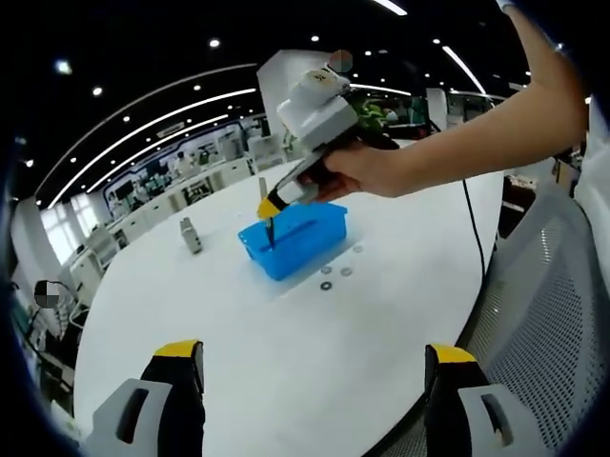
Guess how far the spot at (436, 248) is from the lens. about 28.3 cm
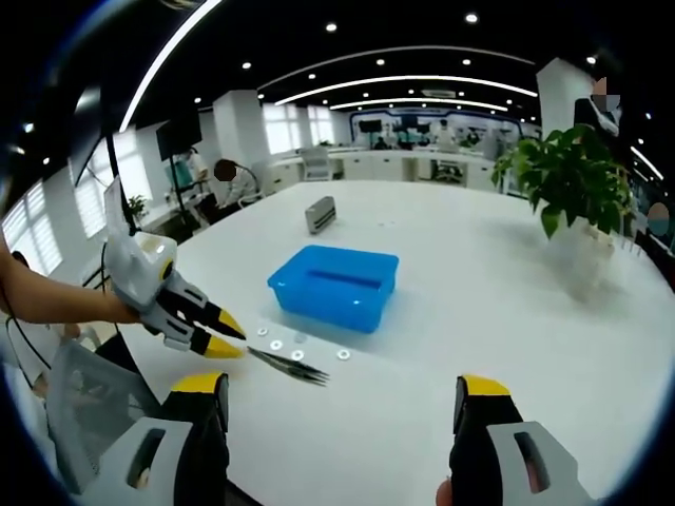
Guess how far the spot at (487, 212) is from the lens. about 60.2 cm
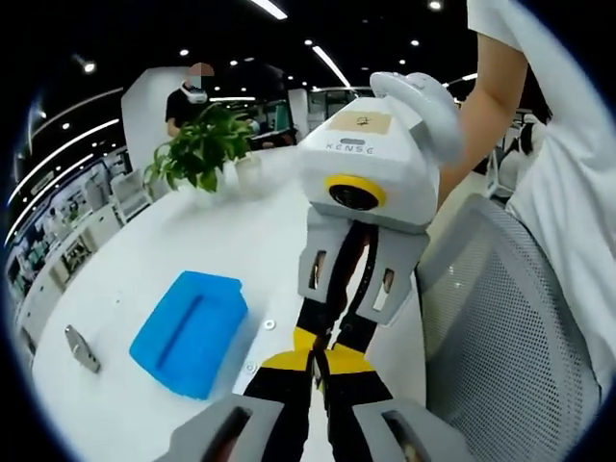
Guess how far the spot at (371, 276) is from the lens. about 12.1 cm
